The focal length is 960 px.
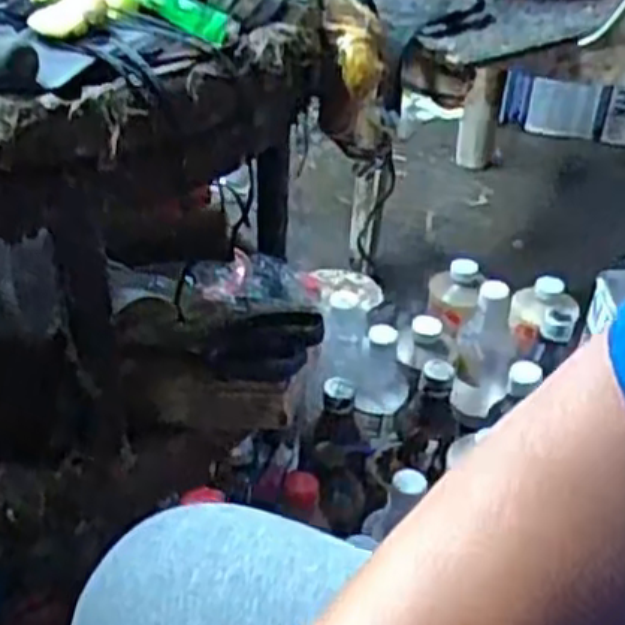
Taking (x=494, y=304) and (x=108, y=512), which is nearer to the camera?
(x=108, y=512)

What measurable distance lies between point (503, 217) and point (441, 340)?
51.2 cm

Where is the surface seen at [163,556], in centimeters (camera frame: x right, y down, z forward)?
(-7.2, 11.8, 45.7)

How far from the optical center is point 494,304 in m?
1.02

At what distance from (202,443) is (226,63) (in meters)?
0.28

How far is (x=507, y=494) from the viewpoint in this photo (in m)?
0.29

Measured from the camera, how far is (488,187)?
60.16 inches

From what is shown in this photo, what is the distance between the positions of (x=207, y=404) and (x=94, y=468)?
90 mm

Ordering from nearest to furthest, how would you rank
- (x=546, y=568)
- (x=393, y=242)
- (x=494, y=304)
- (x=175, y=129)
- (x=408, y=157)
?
(x=546, y=568) → (x=175, y=129) → (x=494, y=304) → (x=393, y=242) → (x=408, y=157)

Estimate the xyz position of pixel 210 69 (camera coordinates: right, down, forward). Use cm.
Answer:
(-5.7, -13.6, 53.5)

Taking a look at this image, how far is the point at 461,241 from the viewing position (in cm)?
147.8

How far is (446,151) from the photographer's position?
62.18 inches

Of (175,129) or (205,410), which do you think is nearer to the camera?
(175,129)

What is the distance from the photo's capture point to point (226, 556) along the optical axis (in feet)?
1.47

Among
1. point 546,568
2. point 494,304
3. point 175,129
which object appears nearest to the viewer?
point 546,568

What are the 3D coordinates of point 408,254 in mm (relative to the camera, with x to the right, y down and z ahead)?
(138, -83, 1386)

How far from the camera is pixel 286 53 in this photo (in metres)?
0.59

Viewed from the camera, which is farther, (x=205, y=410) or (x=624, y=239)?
(x=624, y=239)

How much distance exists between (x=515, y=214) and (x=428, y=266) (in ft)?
0.59

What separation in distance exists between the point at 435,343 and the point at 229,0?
505mm

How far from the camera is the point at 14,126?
0.48 meters

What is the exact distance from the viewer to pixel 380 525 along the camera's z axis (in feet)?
2.72

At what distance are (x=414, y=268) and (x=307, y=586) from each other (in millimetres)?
976
